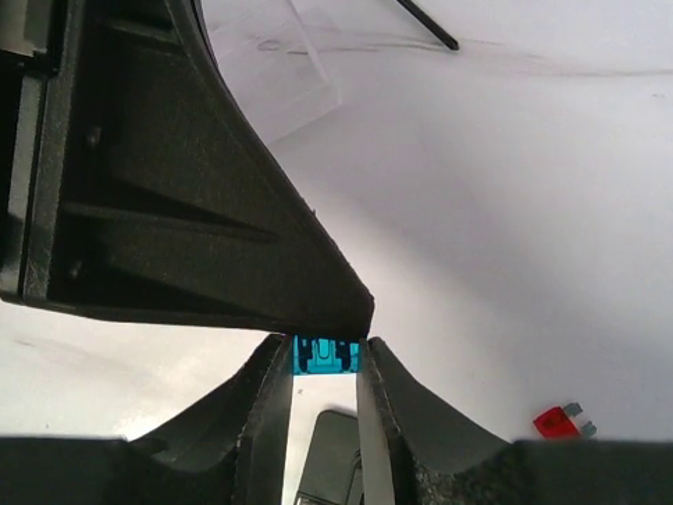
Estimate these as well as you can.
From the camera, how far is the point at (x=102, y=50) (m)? Approx. 0.117 m.
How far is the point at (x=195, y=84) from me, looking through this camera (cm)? Approx. 12.6 cm.
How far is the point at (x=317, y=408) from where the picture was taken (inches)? Approx. 9.1 in.
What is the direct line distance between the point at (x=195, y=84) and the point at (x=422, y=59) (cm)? Approx. 16.5 cm.
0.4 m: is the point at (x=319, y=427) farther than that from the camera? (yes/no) No.
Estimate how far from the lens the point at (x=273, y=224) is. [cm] Approx. 13.8 cm.
